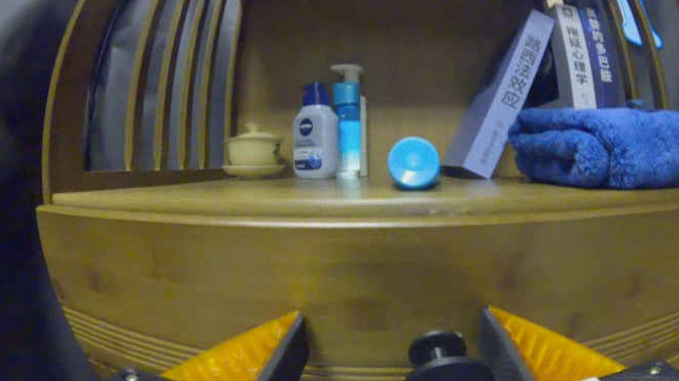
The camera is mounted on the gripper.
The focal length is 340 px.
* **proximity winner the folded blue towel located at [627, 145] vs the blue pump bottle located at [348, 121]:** the folded blue towel
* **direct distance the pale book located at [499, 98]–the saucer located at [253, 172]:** 31 centimeters
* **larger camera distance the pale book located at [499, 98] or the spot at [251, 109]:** the spot at [251, 109]
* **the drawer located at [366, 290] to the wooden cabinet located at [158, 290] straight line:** 11 centimeters
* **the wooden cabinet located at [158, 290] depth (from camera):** 15 centimeters
